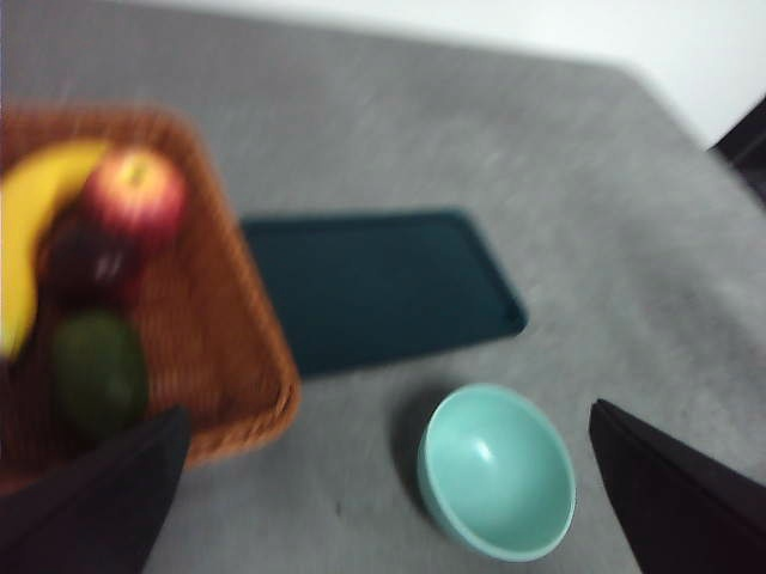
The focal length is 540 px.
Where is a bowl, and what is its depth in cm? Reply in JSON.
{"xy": [497, 472], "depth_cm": 42.3}
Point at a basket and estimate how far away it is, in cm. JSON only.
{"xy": [253, 360], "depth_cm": 36.7}
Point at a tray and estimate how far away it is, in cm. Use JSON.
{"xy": [377, 288], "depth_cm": 49.7}
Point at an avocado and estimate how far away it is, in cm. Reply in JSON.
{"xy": [99, 374], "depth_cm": 30.8}
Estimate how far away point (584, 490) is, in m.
0.47
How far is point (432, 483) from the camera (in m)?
0.36
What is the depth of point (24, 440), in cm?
32.2
